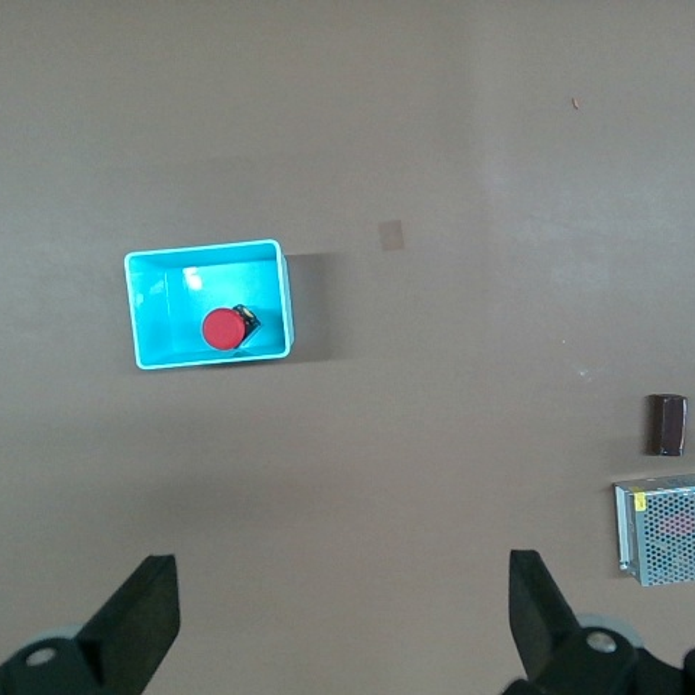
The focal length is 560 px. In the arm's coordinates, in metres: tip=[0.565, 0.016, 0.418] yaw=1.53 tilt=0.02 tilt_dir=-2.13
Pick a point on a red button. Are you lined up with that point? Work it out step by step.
Red button: pixel (225, 326)
Where the gripper would land: (380, 380)
Gap right in the picture ≈ -0.138 m
Gap up in the picture ≈ 0.061 m
Picture right, in the arm's axes = (cos(yaw), sin(yaw)) = (cos(1.53), sin(1.53)) = (0.041, 0.999)
Picture up, in the arm's axes = (-sin(yaw), cos(yaw)) = (-0.999, 0.041)
Move = gap right × picture right + gap up × picture up = -0.138 × (0.041, 0.999) + 0.061 × (-0.999, 0.041) = (-0.067, -0.135) m
New position = tip + move = (0.565, 0.016) + (-0.067, -0.135) = (0.498, -0.119) m
Distance to move = √((-0.067)² + (-0.135)²) = 0.151 m
Lined up (within 0.02 m)? 0.151 ≥ 0.02, so no
